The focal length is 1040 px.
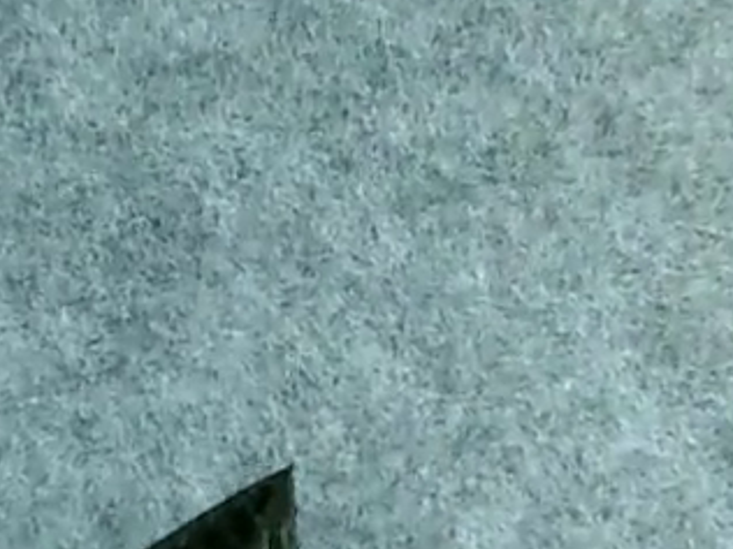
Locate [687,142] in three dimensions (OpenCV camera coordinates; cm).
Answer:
(4.7, -1.9, 15.8)

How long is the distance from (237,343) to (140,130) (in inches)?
1.34

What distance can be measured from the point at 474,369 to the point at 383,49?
1.92 inches

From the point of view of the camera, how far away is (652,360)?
0.15 meters

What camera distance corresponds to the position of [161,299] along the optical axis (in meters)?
0.15

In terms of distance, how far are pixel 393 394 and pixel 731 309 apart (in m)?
0.05

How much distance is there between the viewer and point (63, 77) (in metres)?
0.15

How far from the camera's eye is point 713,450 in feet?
0.51

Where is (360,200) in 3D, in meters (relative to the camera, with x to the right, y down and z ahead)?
(-0.001, -0.011, 0.155)

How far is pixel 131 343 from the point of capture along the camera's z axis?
0.15 metres

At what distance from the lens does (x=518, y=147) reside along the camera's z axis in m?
0.16

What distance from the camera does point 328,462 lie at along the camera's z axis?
6.01 inches

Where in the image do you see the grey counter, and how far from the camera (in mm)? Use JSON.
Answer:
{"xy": [311, 147], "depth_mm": 155}

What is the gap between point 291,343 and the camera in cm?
15.4

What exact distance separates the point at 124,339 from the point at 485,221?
56 millimetres
